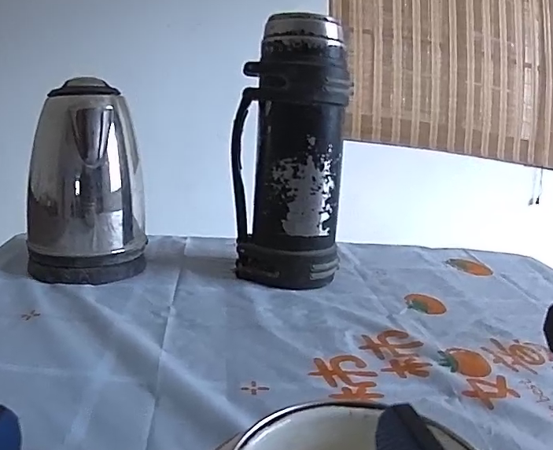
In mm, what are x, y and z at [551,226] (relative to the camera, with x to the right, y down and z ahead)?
(1329, -26, 2040)

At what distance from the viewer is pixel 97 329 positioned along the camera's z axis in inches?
16.77

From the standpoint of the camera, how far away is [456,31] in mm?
1848

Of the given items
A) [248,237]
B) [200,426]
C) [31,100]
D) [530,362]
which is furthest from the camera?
[31,100]

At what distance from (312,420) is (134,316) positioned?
0.332 metres

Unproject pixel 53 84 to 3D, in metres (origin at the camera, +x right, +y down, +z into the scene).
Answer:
(-0.860, -0.583, 1.715)

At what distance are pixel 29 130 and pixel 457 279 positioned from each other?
171.5 centimetres

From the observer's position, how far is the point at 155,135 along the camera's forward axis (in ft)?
5.892

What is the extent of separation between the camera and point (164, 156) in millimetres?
1816

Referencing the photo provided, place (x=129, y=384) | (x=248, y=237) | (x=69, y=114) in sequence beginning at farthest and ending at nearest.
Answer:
(x=248, y=237) > (x=69, y=114) > (x=129, y=384)

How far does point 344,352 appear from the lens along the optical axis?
1.402 ft

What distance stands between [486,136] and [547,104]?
38.6 centimetres

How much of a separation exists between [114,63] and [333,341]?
1617 mm

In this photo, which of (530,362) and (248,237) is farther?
(248,237)

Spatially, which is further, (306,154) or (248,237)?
(248,237)

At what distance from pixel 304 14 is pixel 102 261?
0.385m

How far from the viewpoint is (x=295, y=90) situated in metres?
0.538

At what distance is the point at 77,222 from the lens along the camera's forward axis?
21.33 inches

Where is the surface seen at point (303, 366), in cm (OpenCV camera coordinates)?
(2.5, 11.9, 39.8)

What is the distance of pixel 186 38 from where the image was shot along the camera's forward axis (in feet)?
5.654

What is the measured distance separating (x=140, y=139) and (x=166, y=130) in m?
0.109

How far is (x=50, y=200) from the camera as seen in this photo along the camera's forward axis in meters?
0.532

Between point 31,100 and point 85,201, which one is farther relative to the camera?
point 31,100
